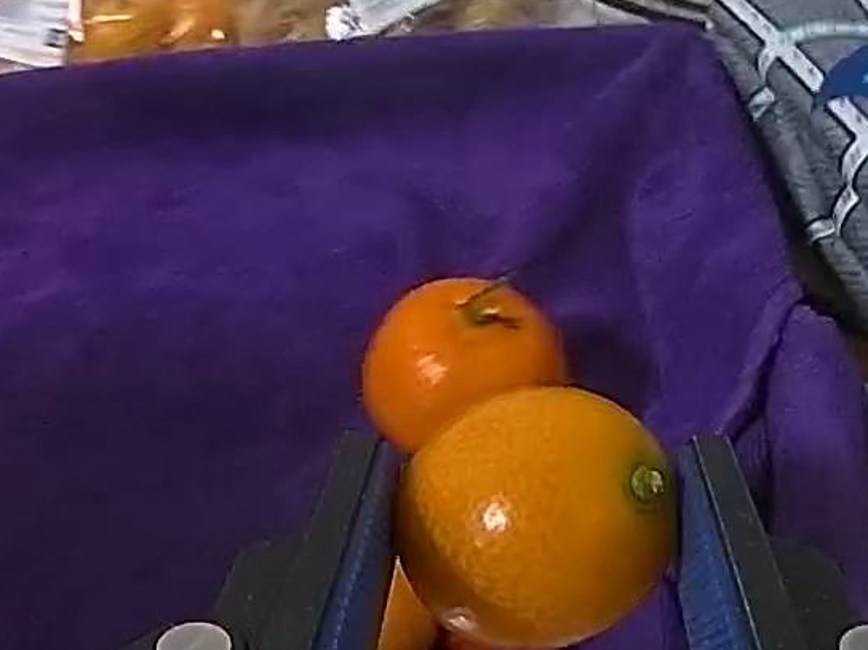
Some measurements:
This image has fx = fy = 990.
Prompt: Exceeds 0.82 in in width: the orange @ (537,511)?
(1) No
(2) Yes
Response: 2

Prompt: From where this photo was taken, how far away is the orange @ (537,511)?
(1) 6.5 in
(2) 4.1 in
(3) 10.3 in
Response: 2

